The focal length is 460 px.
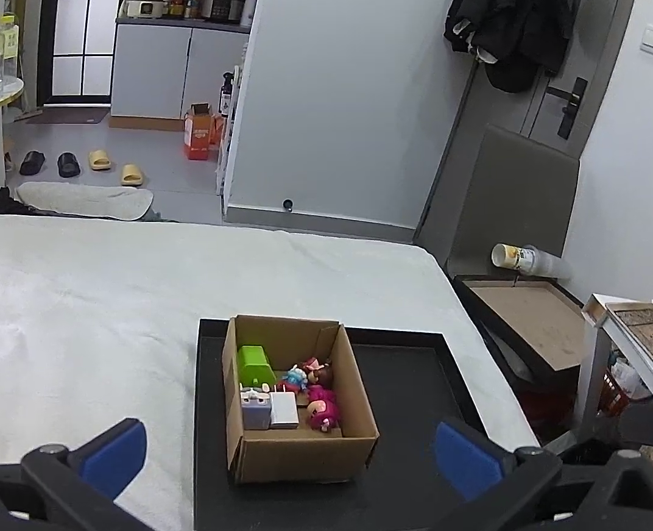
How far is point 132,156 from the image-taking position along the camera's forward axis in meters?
2.240

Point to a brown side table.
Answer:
(534, 322)

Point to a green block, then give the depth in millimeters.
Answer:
(254, 363), 545 millimeters

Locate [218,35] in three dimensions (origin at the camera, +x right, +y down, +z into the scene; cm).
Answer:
(-61.7, -139.9, 243.6)

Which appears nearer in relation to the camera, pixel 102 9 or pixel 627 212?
pixel 627 212

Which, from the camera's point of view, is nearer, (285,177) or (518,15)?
(518,15)

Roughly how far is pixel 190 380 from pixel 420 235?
1676mm

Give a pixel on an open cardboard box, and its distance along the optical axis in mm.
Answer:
(297, 455), 428 mm

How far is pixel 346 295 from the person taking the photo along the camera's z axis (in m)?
0.830

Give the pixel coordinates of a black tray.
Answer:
(418, 394)

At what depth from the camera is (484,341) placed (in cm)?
88.8

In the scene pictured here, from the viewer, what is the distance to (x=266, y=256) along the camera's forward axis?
87.6 cm

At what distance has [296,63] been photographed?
1629mm

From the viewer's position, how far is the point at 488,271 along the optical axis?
3.705 feet

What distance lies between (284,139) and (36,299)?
1323 millimetres

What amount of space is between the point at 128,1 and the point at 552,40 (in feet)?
7.669

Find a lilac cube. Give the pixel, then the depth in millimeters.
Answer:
(256, 406), 498 millimeters

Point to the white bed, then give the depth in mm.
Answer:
[10,310], 585 mm

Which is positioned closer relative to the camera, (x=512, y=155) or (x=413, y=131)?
(x=512, y=155)

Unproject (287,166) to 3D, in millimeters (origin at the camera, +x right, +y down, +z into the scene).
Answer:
(-158, -411, 1854)

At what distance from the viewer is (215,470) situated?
461 mm

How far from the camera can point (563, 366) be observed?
82.7cm

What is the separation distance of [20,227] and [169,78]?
2079mm
